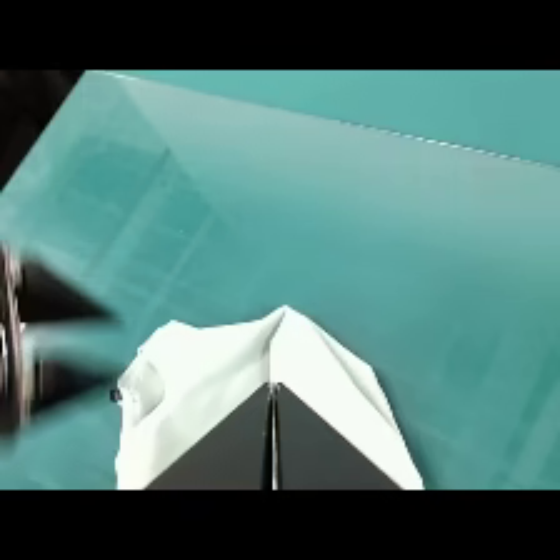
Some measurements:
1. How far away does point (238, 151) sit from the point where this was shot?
74.2 centimeters
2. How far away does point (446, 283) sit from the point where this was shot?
57.3 centimeters
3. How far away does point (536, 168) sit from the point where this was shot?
58.6 centimeters
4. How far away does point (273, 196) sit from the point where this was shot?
69.3 centimeters
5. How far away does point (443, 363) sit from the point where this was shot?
54.1 centimeters
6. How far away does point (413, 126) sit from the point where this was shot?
65.5 centimeters
